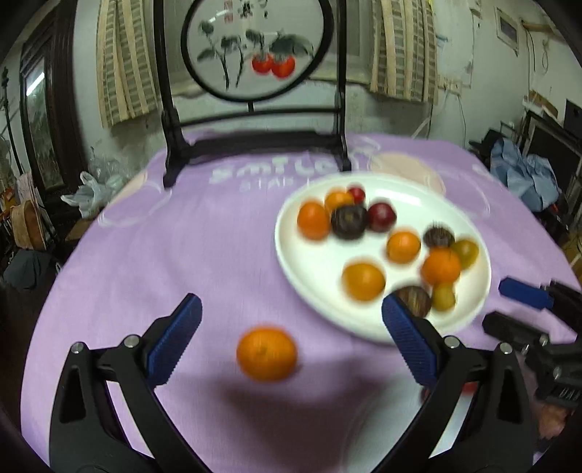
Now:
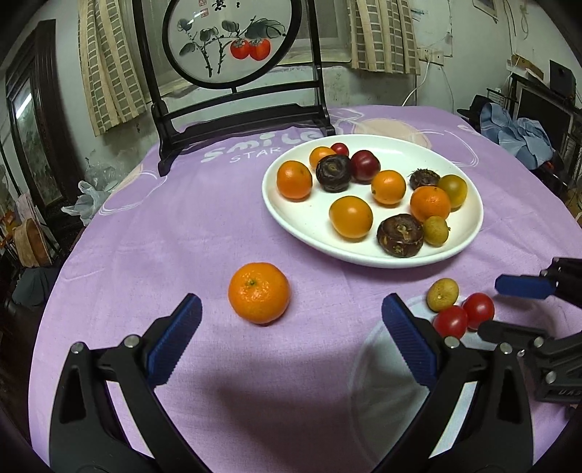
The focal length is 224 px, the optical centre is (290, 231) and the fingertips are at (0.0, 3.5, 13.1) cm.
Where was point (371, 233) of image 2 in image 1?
[382, 295]
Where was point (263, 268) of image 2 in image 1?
[272, 336]
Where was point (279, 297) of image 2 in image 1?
[286, 362]
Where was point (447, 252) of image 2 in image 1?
[453, 325]
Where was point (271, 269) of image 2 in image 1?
[280, 337]
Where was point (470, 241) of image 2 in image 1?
[475, 314]
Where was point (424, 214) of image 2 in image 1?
[435, 279]
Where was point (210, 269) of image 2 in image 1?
[215, 316]
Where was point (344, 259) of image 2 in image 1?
[354, 332]
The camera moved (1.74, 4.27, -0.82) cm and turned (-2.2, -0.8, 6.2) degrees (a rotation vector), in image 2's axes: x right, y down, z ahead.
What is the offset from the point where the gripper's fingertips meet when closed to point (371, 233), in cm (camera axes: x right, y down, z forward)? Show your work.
Same point in image 1: (382, 295)
Lens distortion: too large to triangulate
Depth by eye ≈ 20.4 cm
Right of the camera ≈ 7.7 cm
Down from the camera ≈ 0.2 cm
Offset = (right, down, depth) - fingertips = (7.7, 0.2, 20.4) - (0.0, 3.5, 13.1) = (7.7, -3.3, 7.3) cm
Between the fingers? no
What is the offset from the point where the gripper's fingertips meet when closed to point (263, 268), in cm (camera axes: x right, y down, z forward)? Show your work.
Same point in image 1: (272, 336)
Lens distortion: too large to triangulate
Depth by eye ≈ 15.6 cm
Right of the camera = (x - centre x) · depth / focal length = (263 - 290) · 15.6 / 224 = -1.9 cm
Down from the camera = (y - centre y) · depth / focal length = (268 - 231) · 15.6 / 224 = 2.6 cm
Offset = (right, down, depth) - fingertips = (-1.9, 2.6, 15.6) - (0.0, 3.5, 13.1) = (-1.9, -0.9, 2.5) cm
Between the fingers? no
